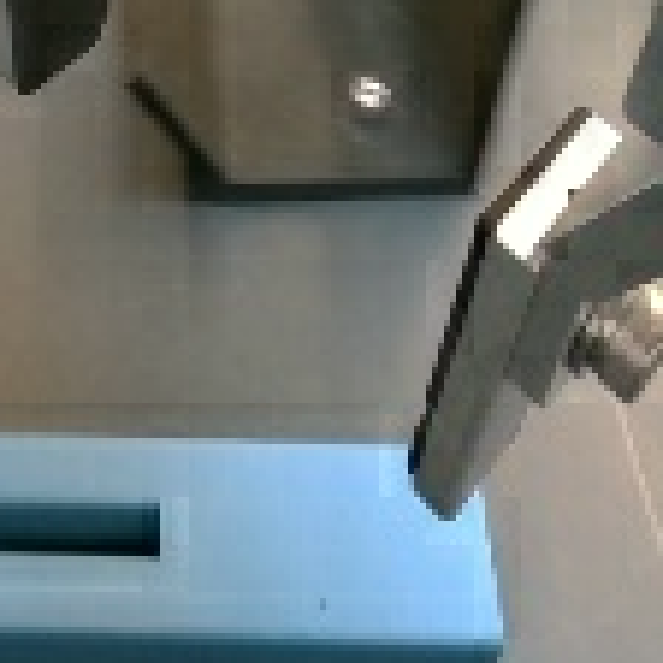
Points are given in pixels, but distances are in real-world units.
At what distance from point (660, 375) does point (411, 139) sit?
3.43 inches

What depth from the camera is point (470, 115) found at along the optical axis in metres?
0.282

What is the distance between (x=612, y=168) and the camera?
10.3cm

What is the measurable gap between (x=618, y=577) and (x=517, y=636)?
0.030 metres

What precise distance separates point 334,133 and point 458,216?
0.137 feet

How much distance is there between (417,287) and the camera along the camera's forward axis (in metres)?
0.274

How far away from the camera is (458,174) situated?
0.291 m

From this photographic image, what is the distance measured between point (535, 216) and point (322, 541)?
0.116 meters

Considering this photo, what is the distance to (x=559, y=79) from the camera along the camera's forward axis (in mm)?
330

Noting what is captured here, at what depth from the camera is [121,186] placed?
27.7cm

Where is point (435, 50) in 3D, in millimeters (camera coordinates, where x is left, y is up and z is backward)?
(-32, 67, -311)

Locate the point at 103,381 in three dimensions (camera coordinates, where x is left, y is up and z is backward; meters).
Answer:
(0.061, -0.010, -0.241)

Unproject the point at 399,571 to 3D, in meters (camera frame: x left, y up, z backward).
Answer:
(-0.015, -0.040, -0.210)

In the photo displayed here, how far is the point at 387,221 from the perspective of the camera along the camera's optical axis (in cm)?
28.6

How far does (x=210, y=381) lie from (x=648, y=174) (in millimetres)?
164

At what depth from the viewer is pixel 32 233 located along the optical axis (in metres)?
0.263

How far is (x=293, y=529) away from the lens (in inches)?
8.30
